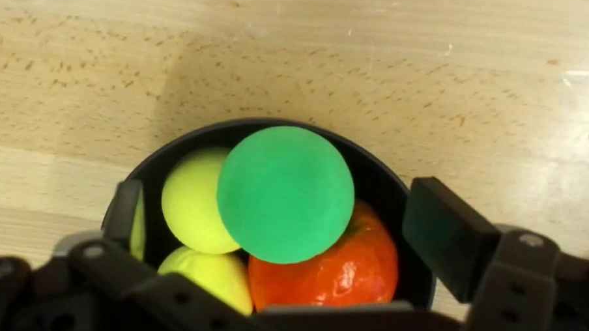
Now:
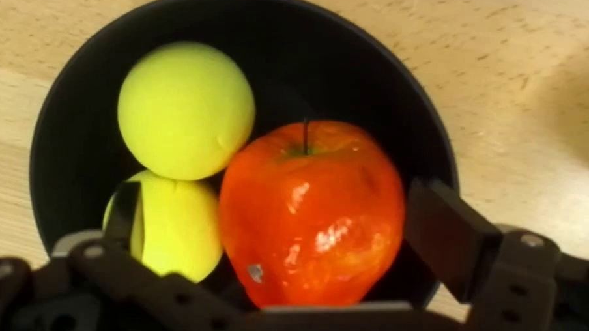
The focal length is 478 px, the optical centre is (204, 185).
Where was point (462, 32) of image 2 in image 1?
[409, 89]
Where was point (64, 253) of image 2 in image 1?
on the gripper
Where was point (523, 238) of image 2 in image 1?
on the gripper
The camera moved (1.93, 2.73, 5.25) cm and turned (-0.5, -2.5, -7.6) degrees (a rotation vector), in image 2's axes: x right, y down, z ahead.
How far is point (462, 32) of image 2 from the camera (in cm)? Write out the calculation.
Same point in image 1: (409, 89)
Lens distortion: small
Without the rotation = (409, 89) rotated by (0.5, 2.5, 7.6) degrees = (446, 113)
Shift in y = 113 - 32 = 81 px
Pixels from centre = 113 - 185 = -72 px
Depth = (focal length · move down - pixels from centre · move ahead) / shift = (478 · 2.73 - (-72) · 5.25) / 81 = (1304.94 - (-378)) / 81 = 1682.94 / 81 = 20.8 cm
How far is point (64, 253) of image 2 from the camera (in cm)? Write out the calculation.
Same point in image 1: it moves with the camera, so can't triangulate
Estimated depth ≈ 11.5 cm
